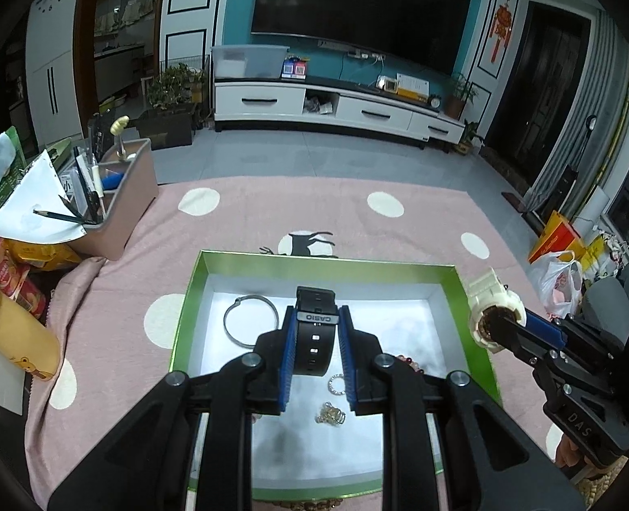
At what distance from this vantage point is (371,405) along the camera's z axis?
66mm

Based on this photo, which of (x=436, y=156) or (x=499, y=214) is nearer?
(x=499, y=214)

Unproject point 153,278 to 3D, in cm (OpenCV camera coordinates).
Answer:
(-20.3, 3.0, 26.7)

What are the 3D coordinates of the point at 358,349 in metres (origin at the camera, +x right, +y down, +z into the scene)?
(0.016, 0.035, 0.087)

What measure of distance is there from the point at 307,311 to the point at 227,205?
1.000 feet

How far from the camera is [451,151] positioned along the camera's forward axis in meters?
2.064

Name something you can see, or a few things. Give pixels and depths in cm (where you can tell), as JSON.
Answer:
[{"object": "pink dotted cloth", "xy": [316, 211], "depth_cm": 39.4}, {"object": "yellow bottle", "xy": [19, 341]}, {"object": "metal bangle", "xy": [249, 321]}, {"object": "small ring", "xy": [337, 385]}, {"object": "brown bead chain", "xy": [312, 506]}, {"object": "black Casio watch", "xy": [315, 341], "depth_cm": 11.4}]

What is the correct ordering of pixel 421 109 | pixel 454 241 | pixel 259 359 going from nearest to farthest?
pixel 259 359 → pixel 454 241 → pixel 421 109

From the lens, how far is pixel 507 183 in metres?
1.946

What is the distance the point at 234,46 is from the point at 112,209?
1496 millimetres

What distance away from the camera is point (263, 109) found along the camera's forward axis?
144.0 cm

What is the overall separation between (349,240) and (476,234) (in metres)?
0.293

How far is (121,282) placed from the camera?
25.2cm

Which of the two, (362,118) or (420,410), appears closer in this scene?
(420,410)

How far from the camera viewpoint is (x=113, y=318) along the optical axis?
0.219m

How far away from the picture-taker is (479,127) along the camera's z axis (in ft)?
6.550

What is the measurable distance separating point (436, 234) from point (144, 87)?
3810 mm

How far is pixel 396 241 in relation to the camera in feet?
1.246
